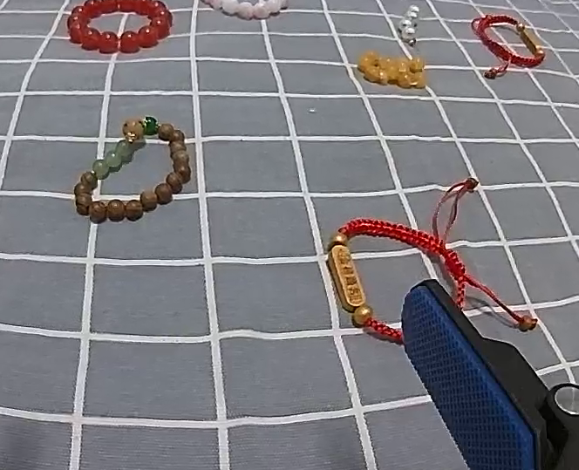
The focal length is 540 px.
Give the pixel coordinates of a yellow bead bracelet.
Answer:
[391,71]

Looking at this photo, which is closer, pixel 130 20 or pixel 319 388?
pixel 319 388

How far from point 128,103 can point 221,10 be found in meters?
0.133

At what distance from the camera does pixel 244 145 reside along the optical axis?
272 mm

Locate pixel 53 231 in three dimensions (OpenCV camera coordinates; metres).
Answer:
(-0.104, 0.000, 0.222)

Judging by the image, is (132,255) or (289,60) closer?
(132,255)

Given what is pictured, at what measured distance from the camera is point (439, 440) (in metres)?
0.185

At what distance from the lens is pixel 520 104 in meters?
0.338

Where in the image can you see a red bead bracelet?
[119, 23]

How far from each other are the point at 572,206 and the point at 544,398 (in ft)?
0.799

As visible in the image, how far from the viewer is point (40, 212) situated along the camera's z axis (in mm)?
227

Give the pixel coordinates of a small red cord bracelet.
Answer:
(507, 44)

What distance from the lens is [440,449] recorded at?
0.183 m

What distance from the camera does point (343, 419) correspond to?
0.187 meters

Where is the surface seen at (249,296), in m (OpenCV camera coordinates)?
(-0.016, 0.025, 0.218)

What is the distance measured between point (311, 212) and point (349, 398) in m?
0.093

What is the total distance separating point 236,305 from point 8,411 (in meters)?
0.098

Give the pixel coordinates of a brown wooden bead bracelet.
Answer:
[133,172]

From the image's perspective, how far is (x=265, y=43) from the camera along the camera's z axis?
340mm

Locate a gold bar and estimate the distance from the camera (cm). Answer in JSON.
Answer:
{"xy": [347, 275], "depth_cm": 22.6}

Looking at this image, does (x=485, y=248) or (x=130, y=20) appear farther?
(x=130, y=20)

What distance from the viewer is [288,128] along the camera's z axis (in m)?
0.284
